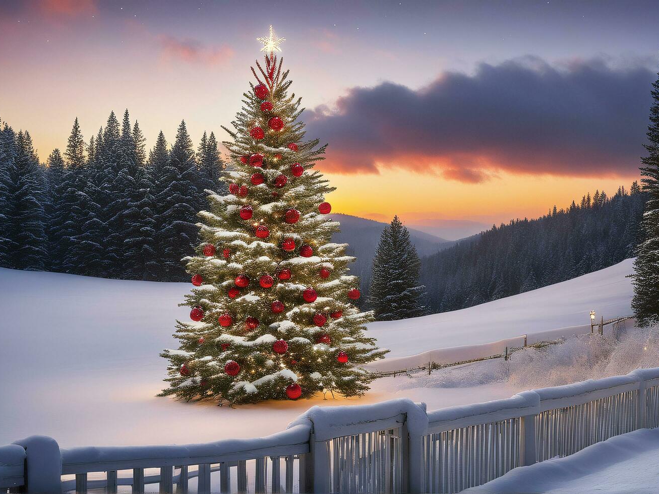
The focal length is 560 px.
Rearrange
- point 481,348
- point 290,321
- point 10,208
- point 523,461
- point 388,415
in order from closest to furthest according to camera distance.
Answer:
point 388,415 < point 523,461 < point 290,321 < point 481,348 < point 10,208

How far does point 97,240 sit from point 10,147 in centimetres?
1188

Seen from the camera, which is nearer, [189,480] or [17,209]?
[189,480]

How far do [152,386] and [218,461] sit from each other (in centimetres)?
1213

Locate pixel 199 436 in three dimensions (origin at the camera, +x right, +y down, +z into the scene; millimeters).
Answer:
(-2032, 2977, 8727)

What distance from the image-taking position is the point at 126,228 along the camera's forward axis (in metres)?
44.1

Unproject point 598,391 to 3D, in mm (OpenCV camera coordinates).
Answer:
(3298, 1769, 6795)

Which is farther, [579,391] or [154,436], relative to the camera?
[154,436]

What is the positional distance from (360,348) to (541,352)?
8794mm

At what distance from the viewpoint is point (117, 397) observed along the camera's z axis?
13279 mm

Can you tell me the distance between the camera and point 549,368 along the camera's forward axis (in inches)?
636

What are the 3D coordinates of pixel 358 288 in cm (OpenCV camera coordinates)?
(66, 94, 1271)

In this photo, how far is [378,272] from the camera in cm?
4252

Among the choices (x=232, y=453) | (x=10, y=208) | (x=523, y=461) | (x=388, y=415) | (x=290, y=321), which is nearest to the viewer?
(x=232, y=453)

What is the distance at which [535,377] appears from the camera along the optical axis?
15.1 metres

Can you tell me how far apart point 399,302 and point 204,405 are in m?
32.1

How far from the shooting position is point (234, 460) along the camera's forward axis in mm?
3841

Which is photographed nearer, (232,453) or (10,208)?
(232,453)

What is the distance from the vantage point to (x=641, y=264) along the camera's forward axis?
1111 inches

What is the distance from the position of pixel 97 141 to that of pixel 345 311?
4600cm

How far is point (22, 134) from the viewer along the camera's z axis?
44.9 metres

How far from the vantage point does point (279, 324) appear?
10.8 metres

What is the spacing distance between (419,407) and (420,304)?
134 feet
